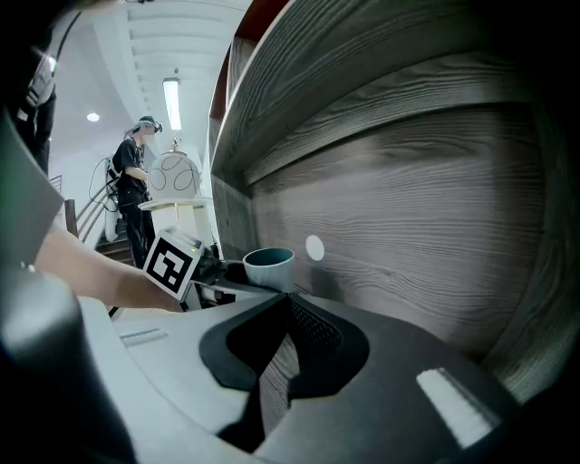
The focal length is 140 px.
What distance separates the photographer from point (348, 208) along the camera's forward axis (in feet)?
0.593

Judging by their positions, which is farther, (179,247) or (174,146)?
(174,146)

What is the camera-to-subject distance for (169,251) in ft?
0.441

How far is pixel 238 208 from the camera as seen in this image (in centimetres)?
45.4

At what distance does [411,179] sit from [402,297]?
0.139 meters

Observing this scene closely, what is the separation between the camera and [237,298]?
152 mm

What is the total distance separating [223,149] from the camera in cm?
24.4

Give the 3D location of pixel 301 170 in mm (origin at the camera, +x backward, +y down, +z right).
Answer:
(-239, -108, 20)

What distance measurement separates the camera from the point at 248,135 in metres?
0.210

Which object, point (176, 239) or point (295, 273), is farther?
point (295, 273)

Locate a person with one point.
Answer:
(134, 181)

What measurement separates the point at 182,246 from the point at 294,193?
0.210 metres

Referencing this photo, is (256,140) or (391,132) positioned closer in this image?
(391,132)

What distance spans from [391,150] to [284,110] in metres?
0.145

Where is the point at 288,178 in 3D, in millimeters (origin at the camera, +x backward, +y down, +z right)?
(-275, -105, -4)

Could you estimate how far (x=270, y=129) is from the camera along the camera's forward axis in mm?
198

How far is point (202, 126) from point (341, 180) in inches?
134.96

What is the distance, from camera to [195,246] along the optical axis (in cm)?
16.4

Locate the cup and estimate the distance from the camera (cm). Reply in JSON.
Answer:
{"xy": [268, 265], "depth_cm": 17.6}
